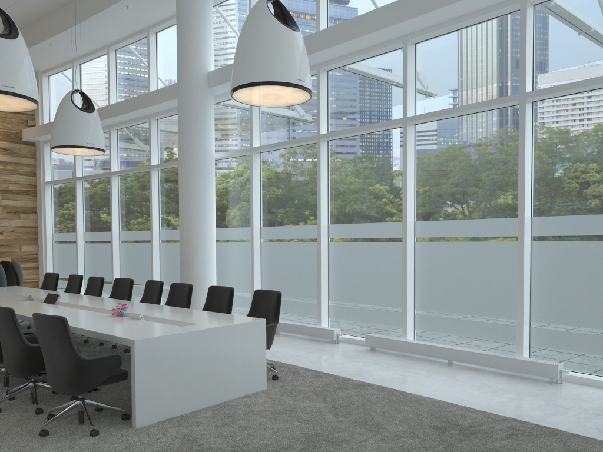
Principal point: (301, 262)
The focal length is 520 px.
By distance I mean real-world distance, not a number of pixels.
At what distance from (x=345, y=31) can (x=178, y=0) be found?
148 inches

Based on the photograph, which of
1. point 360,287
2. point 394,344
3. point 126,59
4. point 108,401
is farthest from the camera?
point 126,59

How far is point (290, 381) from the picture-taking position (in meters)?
5.69

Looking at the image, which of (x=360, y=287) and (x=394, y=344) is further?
(x=360, y=287)

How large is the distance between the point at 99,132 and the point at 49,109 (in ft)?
21.9

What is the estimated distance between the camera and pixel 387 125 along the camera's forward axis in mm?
7245

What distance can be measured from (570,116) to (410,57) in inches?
90.6

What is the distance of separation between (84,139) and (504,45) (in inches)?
255

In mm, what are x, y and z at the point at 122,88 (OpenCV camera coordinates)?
(-4187, -4056, 12194)

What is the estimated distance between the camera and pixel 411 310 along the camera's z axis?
719 centimetres

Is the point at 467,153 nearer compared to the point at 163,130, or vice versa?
the point at 467,153

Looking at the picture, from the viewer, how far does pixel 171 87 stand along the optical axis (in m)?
10.1

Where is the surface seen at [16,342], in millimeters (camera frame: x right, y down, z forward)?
(-2509, 705, 4593)

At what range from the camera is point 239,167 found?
9.72 metres

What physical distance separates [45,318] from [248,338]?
1.87 m

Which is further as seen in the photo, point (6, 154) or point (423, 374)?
point (6, 154)

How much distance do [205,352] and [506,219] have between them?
12.7 ft

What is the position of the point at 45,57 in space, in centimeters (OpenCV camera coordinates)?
(-639, -510, 1303)

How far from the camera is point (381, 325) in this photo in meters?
7.63

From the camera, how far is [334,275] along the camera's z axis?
27.0ft

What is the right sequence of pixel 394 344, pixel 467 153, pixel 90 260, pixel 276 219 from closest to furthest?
pixel 467 153 → pixel 394 344 → pixel 276 219 → pixel 90 260

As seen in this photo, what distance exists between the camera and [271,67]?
204 inches

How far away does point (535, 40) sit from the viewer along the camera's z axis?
234 inches
